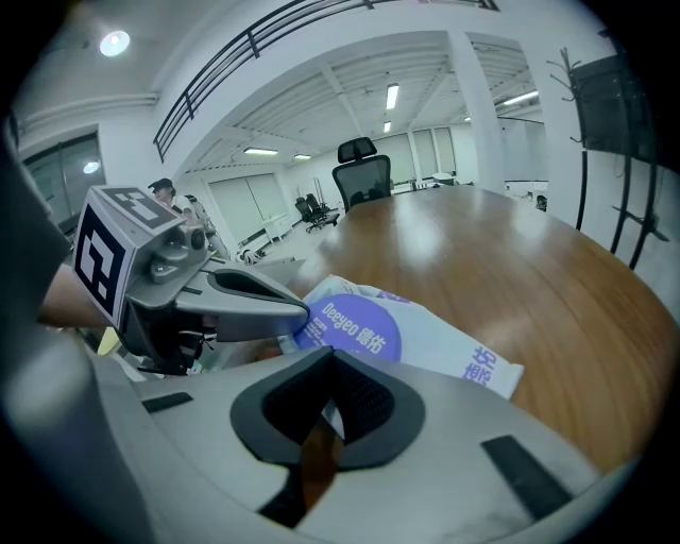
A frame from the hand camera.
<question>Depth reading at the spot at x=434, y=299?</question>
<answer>0.16 metres.</answer>
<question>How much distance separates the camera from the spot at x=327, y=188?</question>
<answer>5.57 metres.</answer>
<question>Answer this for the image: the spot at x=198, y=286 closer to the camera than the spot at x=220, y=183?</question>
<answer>Yes.</answer>
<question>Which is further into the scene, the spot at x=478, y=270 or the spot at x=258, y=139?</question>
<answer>The spot at x=258, y=139.</answer>
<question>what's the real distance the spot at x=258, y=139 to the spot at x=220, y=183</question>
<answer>1.96 metres.</answer>
